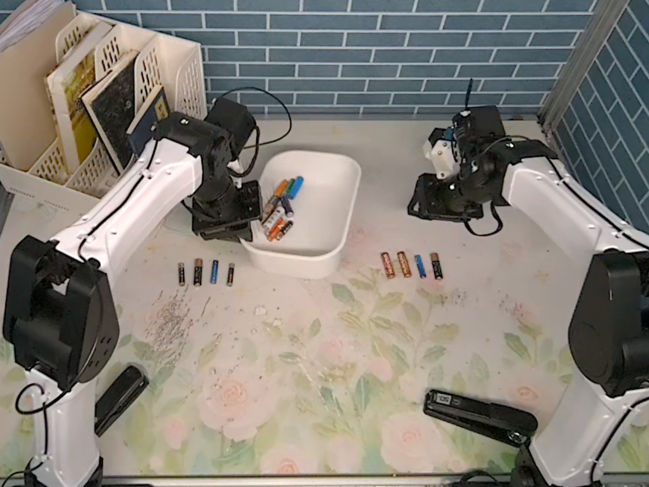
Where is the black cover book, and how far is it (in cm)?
(110, 104), 99.5 cm
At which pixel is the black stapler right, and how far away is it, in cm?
(515, 425), 79.4 cm
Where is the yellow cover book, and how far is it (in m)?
(65, 85), 0.916 m
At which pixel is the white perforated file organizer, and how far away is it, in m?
(73, 161), 1.056 m
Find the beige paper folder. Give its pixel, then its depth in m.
(8, 73), 0.912 m
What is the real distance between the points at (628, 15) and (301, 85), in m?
0.631
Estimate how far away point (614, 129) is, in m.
1.055
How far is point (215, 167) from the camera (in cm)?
65.3
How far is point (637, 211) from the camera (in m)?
0.992
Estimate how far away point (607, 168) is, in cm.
108.0
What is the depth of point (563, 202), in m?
0.592
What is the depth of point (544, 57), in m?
1.153
